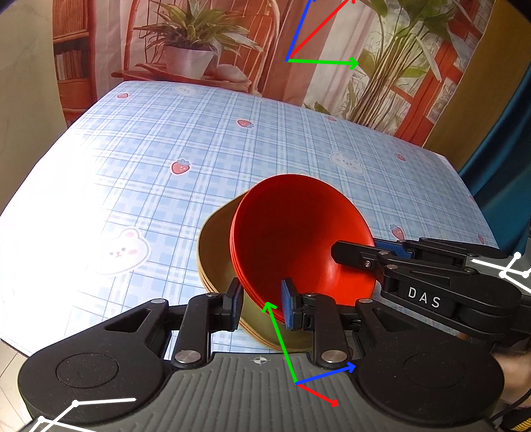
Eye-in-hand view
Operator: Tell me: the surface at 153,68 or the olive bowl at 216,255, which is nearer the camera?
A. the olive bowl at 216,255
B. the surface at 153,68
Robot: A. the olive bowl at 216,255
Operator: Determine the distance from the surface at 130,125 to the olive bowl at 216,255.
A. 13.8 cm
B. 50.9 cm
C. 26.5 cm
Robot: C. 26.5 cm
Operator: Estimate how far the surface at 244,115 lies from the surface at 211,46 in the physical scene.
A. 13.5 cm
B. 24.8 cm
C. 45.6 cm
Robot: B. 24.8 cm
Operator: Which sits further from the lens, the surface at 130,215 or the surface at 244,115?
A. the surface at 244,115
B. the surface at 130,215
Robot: A. the surface at 244,115
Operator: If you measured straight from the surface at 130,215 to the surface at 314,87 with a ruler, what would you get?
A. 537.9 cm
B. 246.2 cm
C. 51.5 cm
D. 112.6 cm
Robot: C. 51.5 cm
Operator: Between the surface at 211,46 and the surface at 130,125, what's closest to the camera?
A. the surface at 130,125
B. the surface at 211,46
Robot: A. the surface at 130,125
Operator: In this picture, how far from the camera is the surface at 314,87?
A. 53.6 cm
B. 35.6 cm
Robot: A. 53.6 cm
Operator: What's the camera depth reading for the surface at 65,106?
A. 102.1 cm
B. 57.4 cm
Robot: B. 57.4 cm
